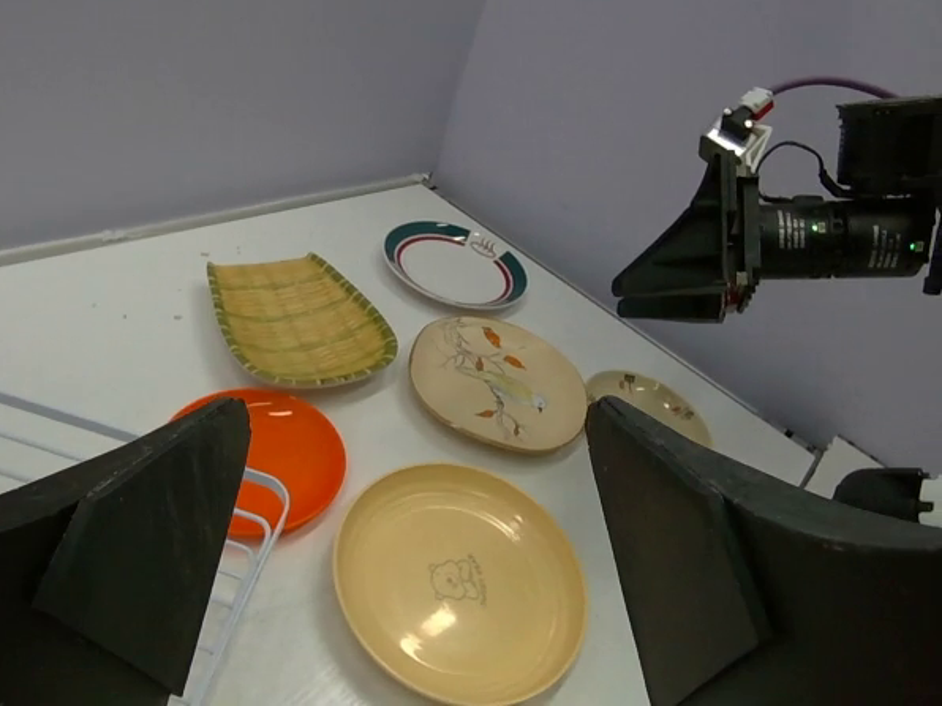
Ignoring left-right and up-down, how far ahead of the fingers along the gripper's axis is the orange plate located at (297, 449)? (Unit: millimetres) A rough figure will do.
Approximately 177 mm.

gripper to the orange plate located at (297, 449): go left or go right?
Left.

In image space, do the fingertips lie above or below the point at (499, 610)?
Above.

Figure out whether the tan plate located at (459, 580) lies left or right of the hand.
Right.

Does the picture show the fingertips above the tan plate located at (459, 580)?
Yes.

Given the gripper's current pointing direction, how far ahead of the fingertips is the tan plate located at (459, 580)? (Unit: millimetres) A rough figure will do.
Approximately 72 mm.

